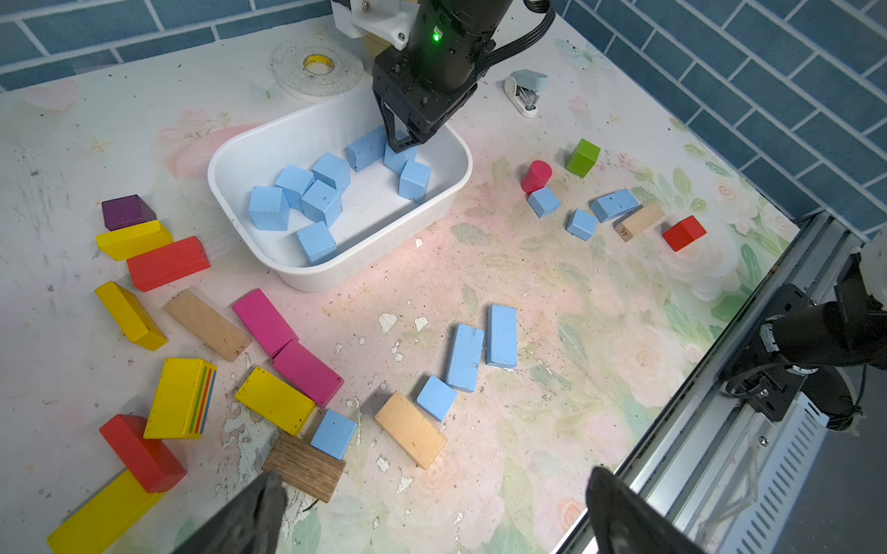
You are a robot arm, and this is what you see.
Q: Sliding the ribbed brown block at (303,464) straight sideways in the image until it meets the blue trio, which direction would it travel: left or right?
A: right
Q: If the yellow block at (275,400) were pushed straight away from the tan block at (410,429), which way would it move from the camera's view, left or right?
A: left
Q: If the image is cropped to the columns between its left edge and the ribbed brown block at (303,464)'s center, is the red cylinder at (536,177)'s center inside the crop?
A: no
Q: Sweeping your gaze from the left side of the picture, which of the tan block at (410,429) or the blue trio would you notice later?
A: the blue trio
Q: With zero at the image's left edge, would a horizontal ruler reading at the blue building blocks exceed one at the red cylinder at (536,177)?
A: no
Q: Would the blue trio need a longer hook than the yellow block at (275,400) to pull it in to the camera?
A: yes
